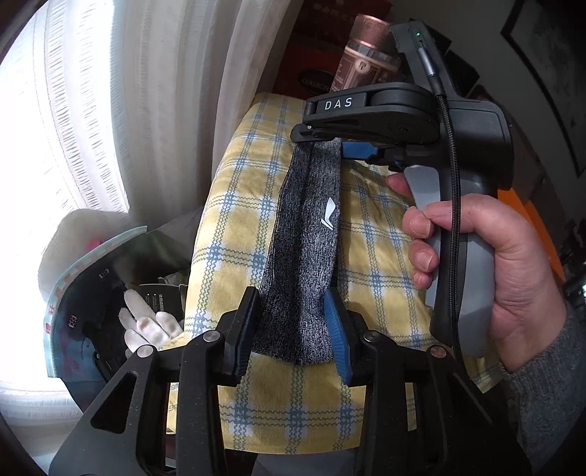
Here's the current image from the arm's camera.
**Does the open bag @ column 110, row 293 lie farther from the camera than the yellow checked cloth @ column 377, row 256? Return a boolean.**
True

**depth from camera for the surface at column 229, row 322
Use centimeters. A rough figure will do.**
Roughly 9 centimeters.

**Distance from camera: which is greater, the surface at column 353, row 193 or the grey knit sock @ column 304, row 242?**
The surface at column 353, row 193.

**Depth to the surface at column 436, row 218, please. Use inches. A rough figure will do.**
Roughly 4 inches.

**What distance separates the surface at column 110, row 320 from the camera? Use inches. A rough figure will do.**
Roughly 11 inches.

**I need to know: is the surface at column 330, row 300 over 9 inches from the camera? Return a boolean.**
False

